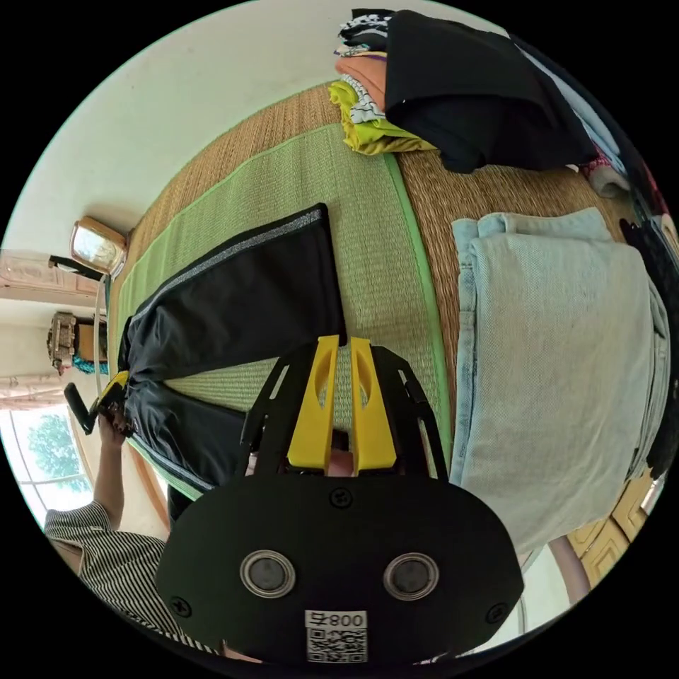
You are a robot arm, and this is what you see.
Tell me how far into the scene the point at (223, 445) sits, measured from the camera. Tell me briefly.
Around 218 mm.

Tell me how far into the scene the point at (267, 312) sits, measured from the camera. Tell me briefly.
Around 195 mm.

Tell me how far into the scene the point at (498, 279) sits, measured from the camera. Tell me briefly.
Around 93 mm.

